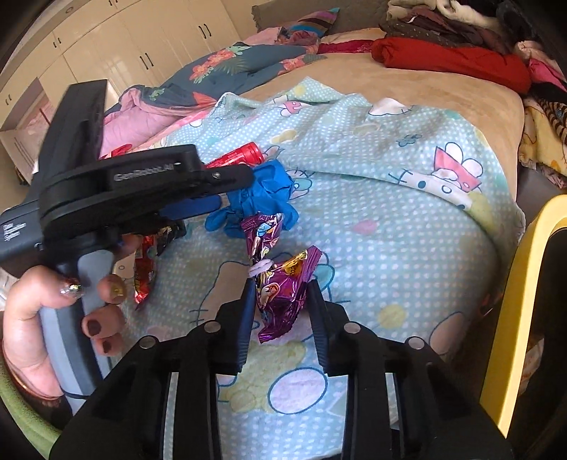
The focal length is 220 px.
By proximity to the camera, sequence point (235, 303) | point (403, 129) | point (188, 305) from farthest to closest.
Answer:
1. point (403, 129)
2. point (188, 305)
3. point (235, 303)

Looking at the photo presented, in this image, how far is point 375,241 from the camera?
134 millimetres

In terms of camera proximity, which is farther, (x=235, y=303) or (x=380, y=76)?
(x=380, y=76)

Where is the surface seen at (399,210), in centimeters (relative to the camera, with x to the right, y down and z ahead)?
(8.6, -1.6, 14.2)

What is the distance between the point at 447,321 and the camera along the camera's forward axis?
0.316 feet

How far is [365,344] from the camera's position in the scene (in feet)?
0.215

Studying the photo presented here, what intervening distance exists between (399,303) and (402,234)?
0.048m

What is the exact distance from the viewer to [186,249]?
0.198 m

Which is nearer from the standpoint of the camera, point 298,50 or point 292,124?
point 292,124

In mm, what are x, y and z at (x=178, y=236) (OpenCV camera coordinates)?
(-109, 4, 211)

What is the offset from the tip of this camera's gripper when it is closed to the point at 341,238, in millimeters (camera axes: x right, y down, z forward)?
(39, -32, 12)

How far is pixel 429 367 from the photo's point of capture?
0.168 feet

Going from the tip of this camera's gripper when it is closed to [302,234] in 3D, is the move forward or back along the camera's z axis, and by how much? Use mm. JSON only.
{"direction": "forward", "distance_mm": 28}

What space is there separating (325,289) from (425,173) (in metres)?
0.122

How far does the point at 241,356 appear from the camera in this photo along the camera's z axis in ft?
0.227

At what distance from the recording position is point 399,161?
0.162 meters

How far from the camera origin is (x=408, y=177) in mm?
144

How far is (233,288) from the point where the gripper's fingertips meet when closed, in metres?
0.040

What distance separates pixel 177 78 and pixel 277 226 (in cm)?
107.8

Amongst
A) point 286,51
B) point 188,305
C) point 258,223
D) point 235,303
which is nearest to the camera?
point 235,303

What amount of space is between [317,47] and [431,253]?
4.202ft

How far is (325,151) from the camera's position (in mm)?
214

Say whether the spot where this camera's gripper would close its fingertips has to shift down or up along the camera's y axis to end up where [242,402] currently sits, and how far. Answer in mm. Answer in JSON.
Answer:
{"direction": "down", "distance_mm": 64}

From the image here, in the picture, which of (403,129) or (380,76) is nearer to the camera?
(403,129)

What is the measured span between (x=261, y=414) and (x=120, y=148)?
0.686 meters

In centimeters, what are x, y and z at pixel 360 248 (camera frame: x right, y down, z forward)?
(5.0, 1.1, 13.4)

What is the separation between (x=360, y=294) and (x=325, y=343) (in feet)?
0.179
